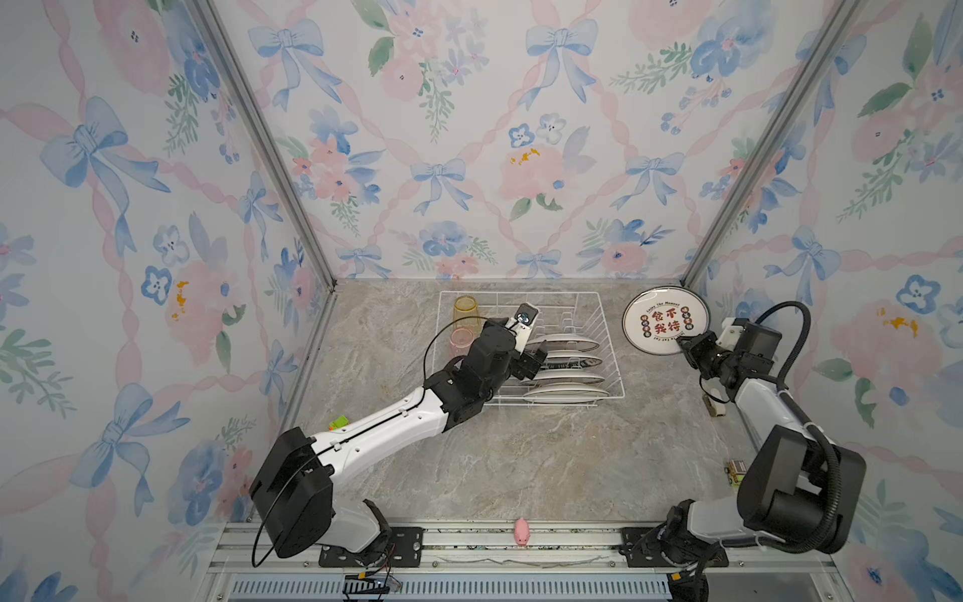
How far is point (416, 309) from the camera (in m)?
1.159
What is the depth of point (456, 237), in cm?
114.1
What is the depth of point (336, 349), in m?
1.068
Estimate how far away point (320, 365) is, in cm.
103.2
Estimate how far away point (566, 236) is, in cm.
113.4
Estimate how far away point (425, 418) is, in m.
0.526
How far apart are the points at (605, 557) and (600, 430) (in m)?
0.269
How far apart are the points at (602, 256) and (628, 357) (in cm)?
34.4
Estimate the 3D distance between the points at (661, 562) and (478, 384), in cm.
53.9
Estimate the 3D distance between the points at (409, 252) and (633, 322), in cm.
69.5
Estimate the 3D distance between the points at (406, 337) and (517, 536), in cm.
59.1
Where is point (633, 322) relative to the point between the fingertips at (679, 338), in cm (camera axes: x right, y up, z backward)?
-8.1, 3.8, -7.5
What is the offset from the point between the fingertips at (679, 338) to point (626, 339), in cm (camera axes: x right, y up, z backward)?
-11.2, -0.3, -4.5
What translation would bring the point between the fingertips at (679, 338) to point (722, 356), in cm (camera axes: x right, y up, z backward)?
1.1, -2.9, 14.5
